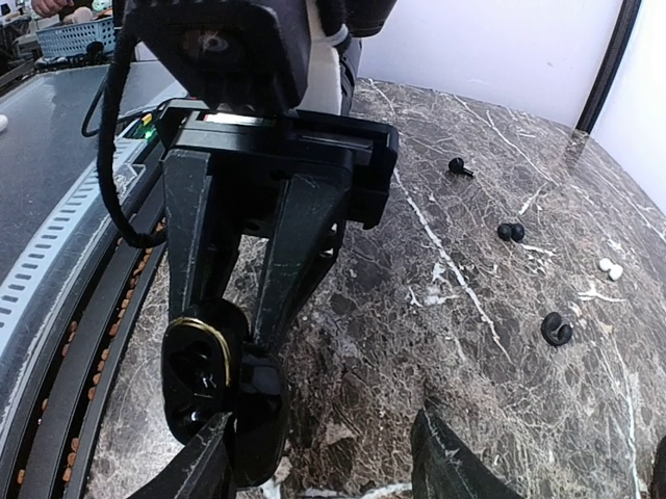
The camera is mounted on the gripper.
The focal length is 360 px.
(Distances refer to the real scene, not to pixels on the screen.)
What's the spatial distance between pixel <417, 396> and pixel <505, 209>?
The distance is about 23.5 cm.
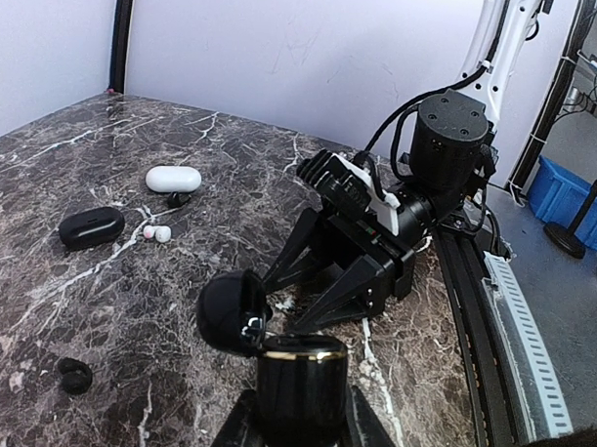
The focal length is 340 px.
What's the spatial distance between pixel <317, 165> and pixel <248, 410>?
The distance is about 15.5 cm.
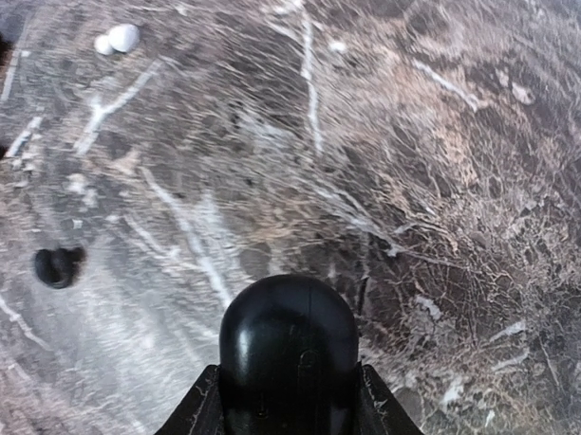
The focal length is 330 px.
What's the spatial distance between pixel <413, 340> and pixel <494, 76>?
The distance is about 14.8 cm.
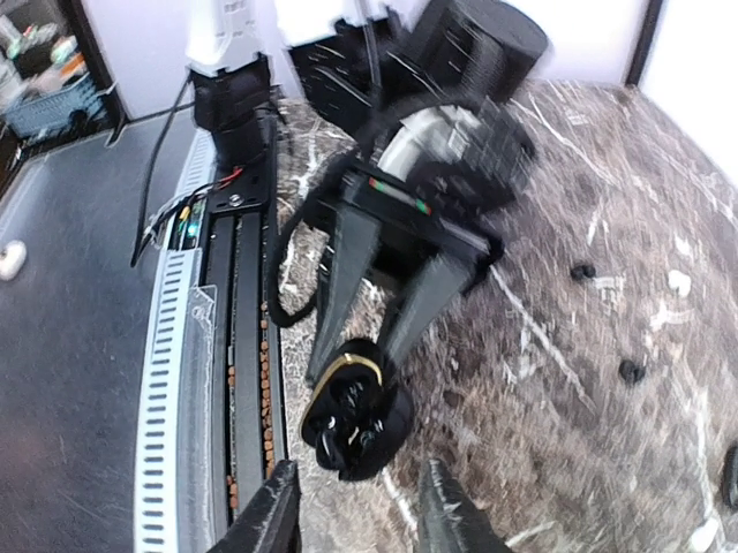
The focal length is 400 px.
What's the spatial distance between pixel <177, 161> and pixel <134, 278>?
The distance is about 20.0 cm.
